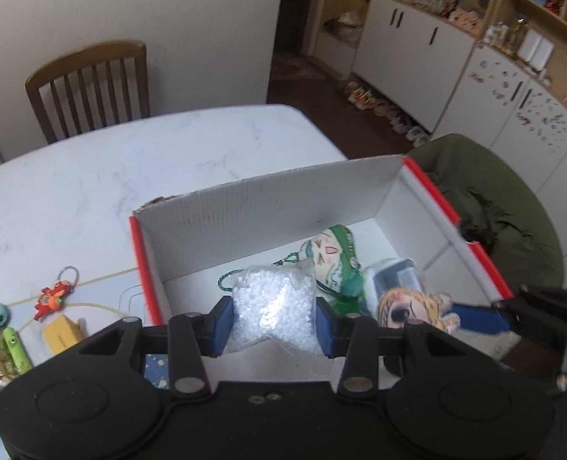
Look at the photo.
In this image, the depth of the surface at x=315, y=26 is roughly 2.35 m.
Between the surface at x=333, y=26 and the surface at x=355, y=203, the one lying at greater depth is the surface at x=333, y=26.
From the lens, the surface at x=222, y=86 is about 1.13 m away.
The distance of the surface at x=78, y=66 from the surface at x=333, y=26 is about 2.40 m.
